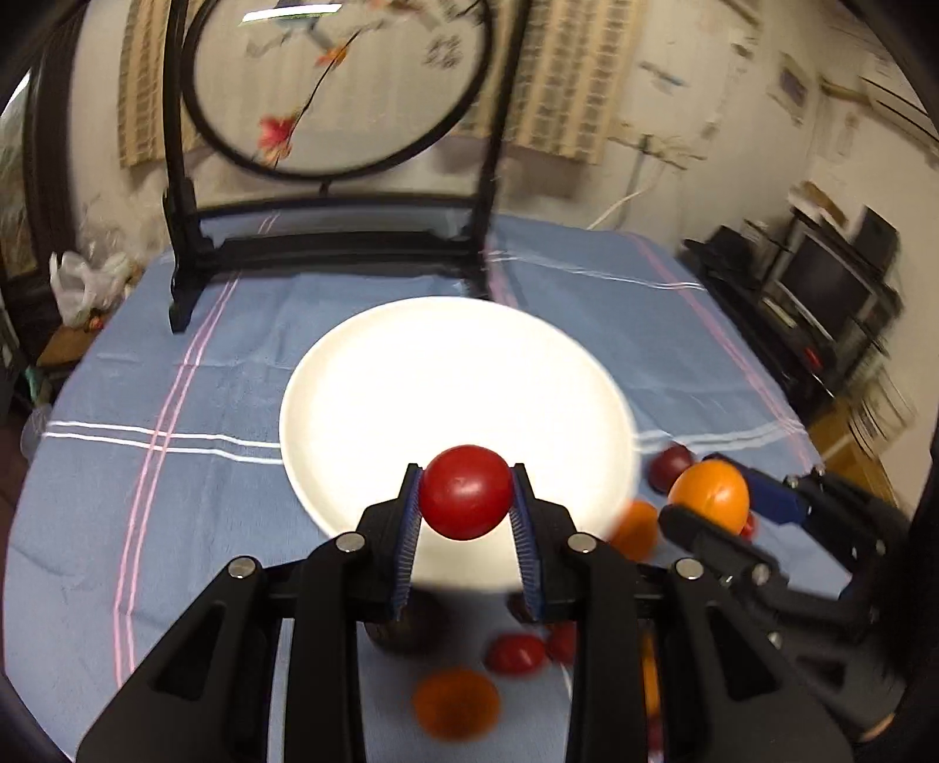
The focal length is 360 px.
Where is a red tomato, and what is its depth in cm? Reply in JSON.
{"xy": [468, 493], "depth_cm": 10.0}
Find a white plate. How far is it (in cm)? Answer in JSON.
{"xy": [409, 380], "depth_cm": 29.4}
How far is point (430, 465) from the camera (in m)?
0.11
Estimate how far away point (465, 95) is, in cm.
26.6
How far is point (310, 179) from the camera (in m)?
0.29
